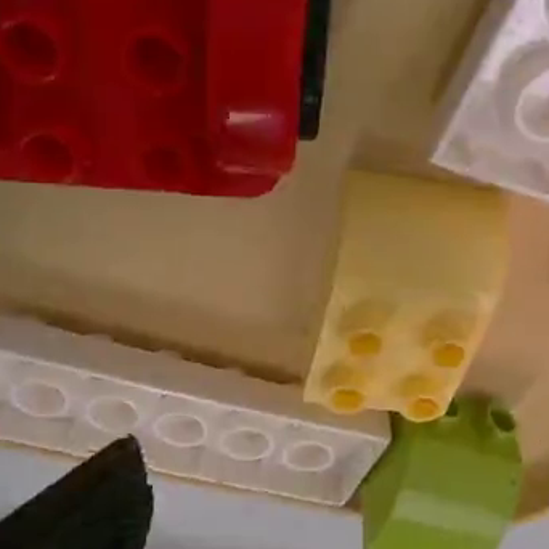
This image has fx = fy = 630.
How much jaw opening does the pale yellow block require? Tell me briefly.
Around 3.1 cm, I'd say.
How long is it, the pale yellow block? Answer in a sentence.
I'd put the pale yellow block at 5.0 cm.
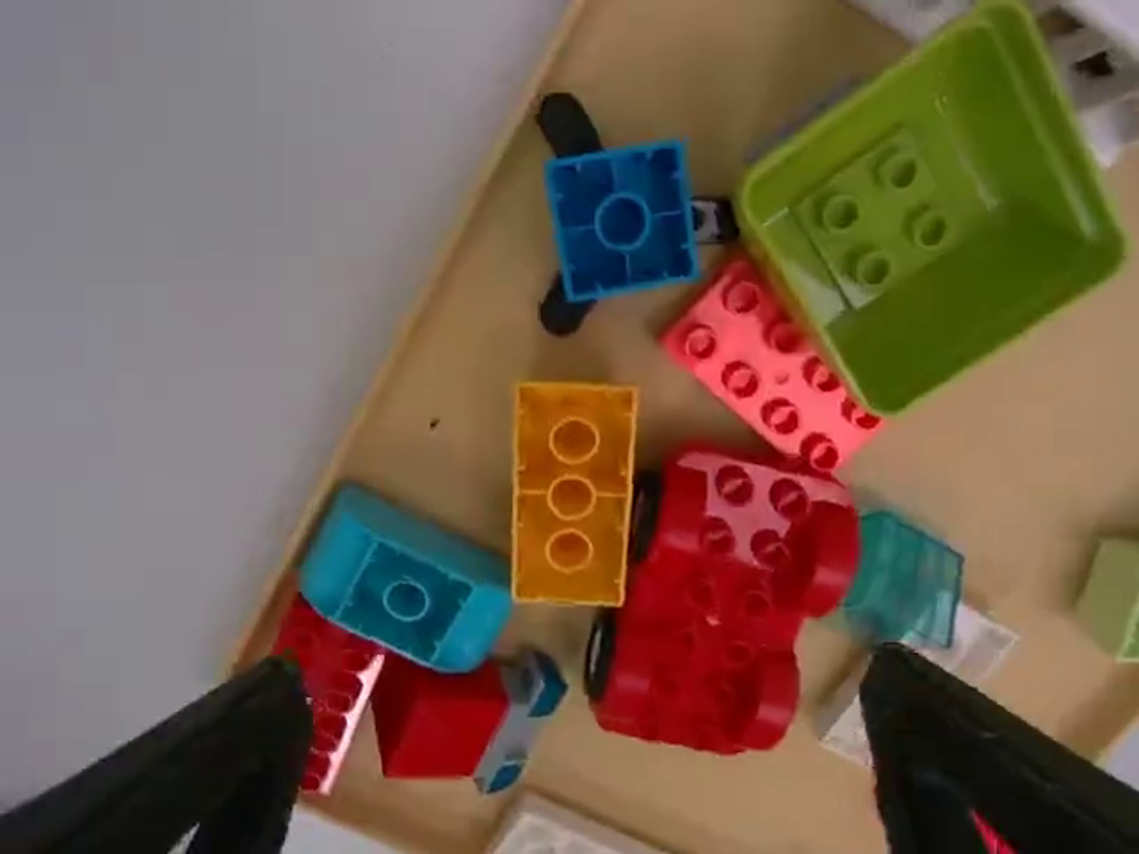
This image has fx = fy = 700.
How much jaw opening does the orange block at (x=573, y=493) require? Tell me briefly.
Around 3.3 cm, I'd say.
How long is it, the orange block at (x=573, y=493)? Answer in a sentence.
I'd put the orange block at (x=573, y=493) at 6.4 cm.
